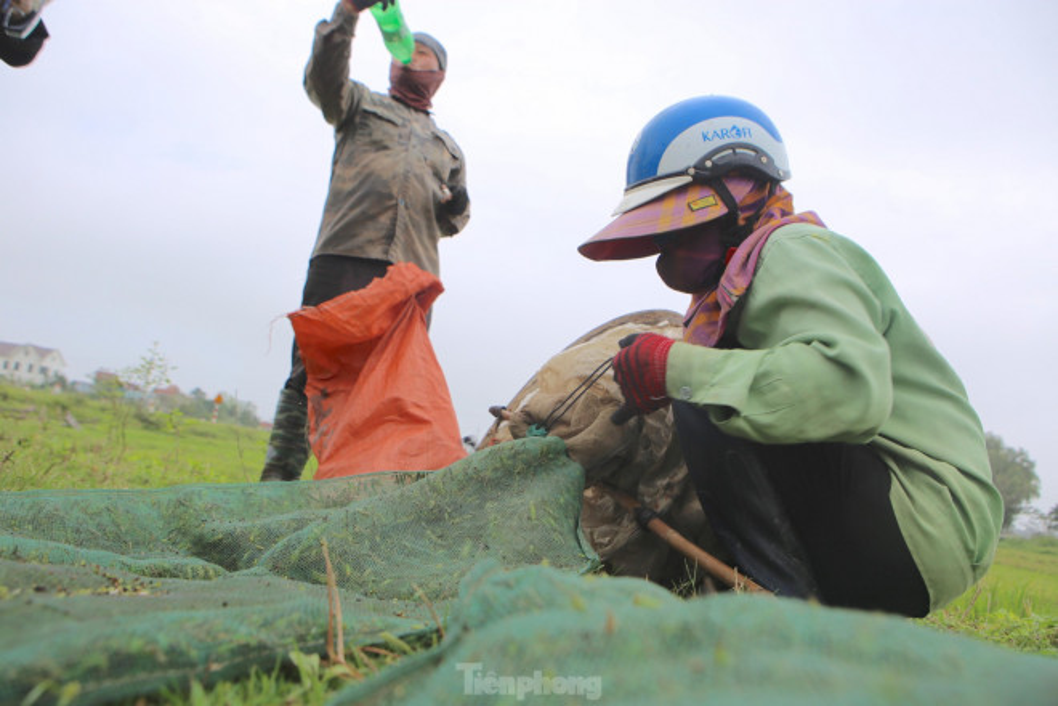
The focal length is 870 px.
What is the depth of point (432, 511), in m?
1.482
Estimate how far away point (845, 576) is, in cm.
134.3
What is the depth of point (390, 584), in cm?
132.6
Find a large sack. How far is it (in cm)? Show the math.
Position in the image: (616, 451)
Edge pixels: (571, 345), (674, 583)
Apparent size = √((674 - 571)² + (583 - 345)²) = 259 px
Real size ≈ 49.3 cm
Distance = focal length · real size / apparent size = 870 · 49.3 / 259 = 165.6 cm
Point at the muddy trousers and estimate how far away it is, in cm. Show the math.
Position in the image: (803, 517)
Edge pixels: (675, 421), (928, 600)
Apparent size = √((928 - 675)² + (600 - 421)²) = 310 px
Real size ≈ 48.8 cm
Distance = focal length · real size / apparent size = 870 · 48.8 / 310 = 137.0 cm
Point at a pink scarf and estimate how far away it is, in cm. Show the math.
Position in the image: (741, 265)
Edge pixels: (691, 342), (787, 191)
Apparent size = √((787 - 691)² + (342 - 191)²) = 179 px
Real size ≈ 30.1 cm
Distance = focal length · real size / apparent size = 870 · 30.1 / 179 = 146.3 cm
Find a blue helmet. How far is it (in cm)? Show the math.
Position in the image: (701, 148)
Edge pixels: (629, 167), (776, 129)
Apparent size = √((776 - 629)² + (167 - 129)²) = 152 px
Real size ≈ 27.7 cm
Distance = focal length · real size / apparent size = 870 · 27.7 / 152 = 158.5 cm
